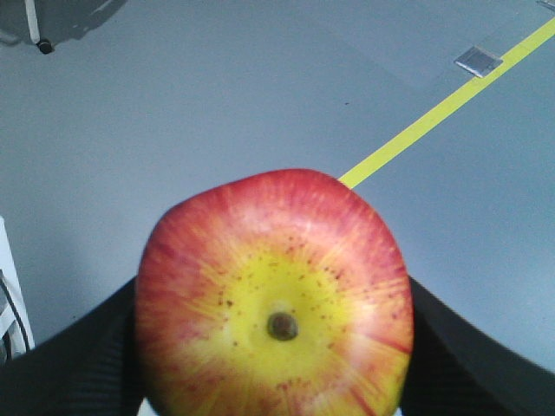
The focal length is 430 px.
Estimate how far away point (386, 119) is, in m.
1.441
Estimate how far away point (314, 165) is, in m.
1.345
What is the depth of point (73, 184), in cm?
145.7
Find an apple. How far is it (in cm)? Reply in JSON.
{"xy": [274, 301], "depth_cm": 9.2}
